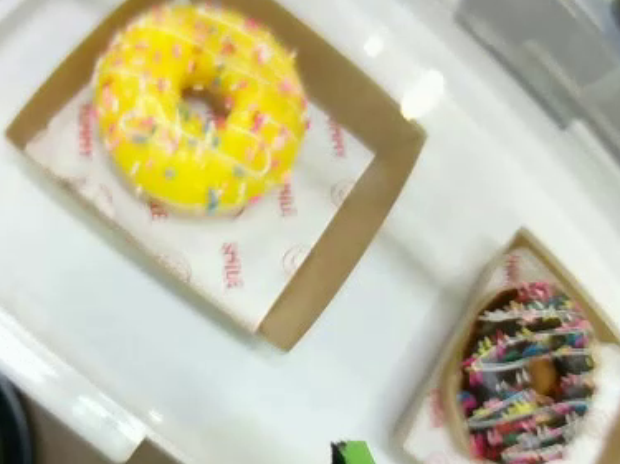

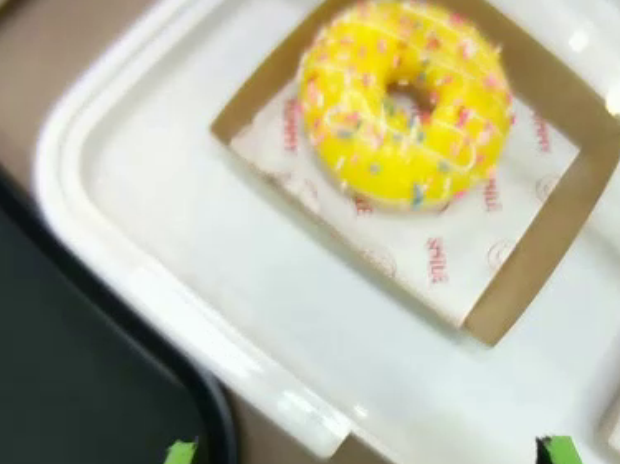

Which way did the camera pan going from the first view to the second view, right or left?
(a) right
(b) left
b
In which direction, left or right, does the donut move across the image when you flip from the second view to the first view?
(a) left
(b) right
a
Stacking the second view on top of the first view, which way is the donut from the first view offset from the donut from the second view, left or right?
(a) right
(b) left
b
